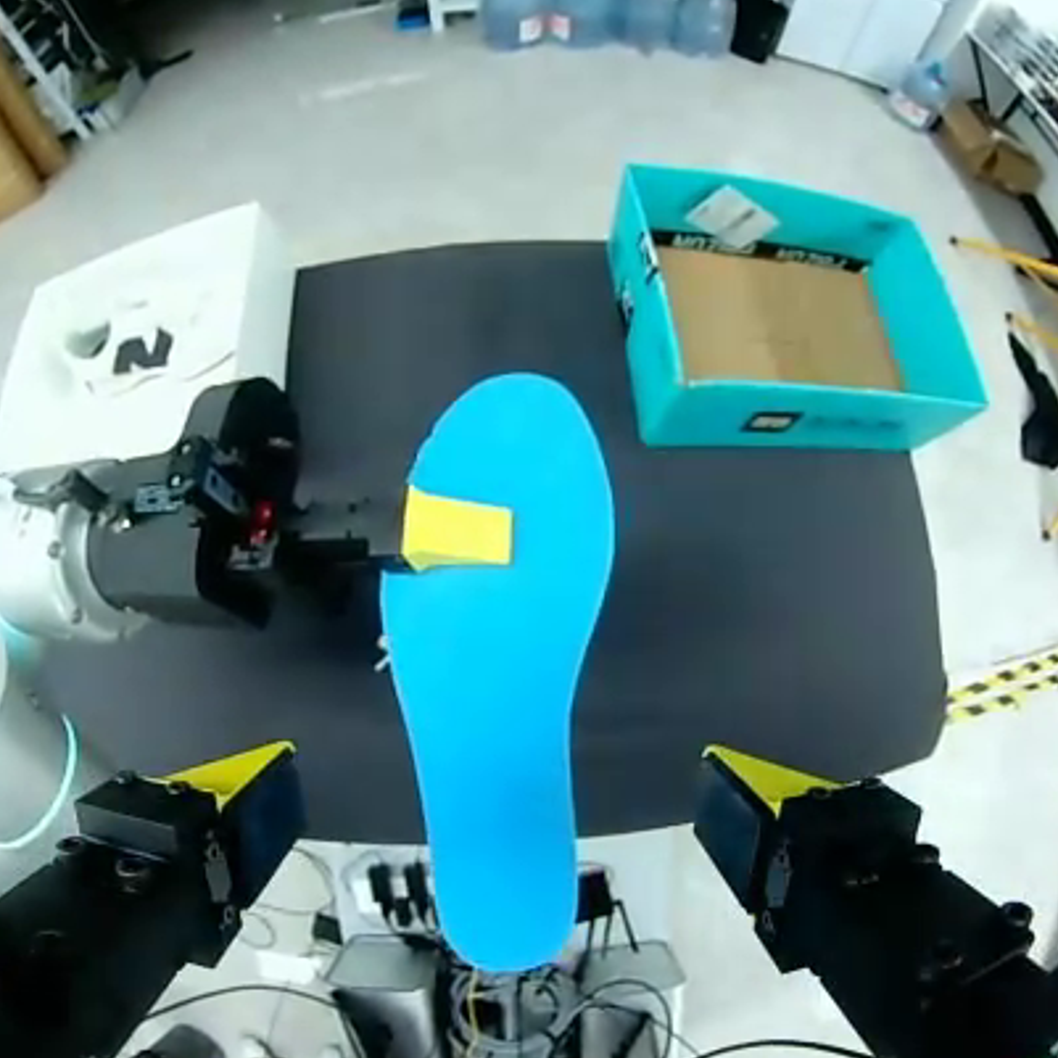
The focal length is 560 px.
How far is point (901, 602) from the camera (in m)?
0.557
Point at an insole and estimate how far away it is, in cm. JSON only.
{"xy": [489, 642], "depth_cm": 20.8}
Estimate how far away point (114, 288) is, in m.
0.539
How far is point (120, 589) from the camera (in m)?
0.201
